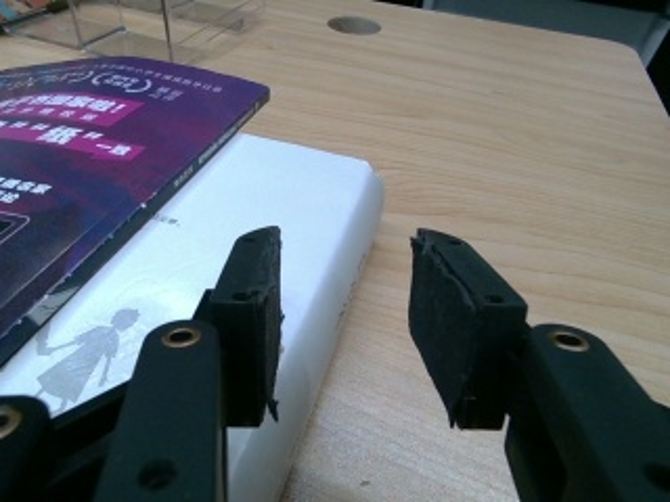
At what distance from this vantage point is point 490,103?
32.4cm

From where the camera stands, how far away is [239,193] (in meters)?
0.163

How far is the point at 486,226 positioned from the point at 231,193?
0.417 feet

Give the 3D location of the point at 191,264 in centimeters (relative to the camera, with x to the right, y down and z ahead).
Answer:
(-4.4, 0.4, 13.6)

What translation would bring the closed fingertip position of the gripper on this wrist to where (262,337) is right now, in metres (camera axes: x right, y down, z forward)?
(-0.014, 0.008, -0.038)

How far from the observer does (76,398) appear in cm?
10.2

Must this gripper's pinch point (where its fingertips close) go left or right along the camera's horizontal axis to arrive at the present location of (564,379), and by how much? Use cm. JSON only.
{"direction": "right", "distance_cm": 2.9}

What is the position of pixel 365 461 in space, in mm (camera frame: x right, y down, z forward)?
(9, 64, 138)

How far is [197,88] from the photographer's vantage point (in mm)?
203

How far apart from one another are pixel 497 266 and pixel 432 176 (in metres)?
0.069

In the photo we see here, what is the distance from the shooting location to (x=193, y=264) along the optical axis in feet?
0.447

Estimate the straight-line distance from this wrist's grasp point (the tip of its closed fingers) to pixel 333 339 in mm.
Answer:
40

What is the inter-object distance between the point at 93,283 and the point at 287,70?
257 mm

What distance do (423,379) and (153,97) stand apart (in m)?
0.160

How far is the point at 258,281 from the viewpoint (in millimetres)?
80

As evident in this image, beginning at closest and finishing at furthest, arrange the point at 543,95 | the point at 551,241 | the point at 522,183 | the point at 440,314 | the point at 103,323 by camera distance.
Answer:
the point at 440,314
the point at 103,323
the point at 551,241
the point at 522,183
the point at 543,95

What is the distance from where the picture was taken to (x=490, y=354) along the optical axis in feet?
0.251

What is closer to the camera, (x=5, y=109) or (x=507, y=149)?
(x=5, y=109)

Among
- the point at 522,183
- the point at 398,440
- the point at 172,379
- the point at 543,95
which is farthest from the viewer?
the point at 543,95

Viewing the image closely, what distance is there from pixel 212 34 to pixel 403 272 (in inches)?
11.55

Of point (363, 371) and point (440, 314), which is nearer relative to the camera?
point (440, 314)

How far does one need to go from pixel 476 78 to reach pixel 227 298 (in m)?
0.338

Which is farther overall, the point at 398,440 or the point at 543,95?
the point at 543,95

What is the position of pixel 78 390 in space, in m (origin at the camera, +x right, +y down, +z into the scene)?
(-0.061, 0.033, 0.104)

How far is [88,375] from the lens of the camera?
0.107m

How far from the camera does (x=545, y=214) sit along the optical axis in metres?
0.236

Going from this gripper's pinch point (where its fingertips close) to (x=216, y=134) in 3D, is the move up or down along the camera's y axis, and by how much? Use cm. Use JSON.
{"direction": "up", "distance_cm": 5.2}
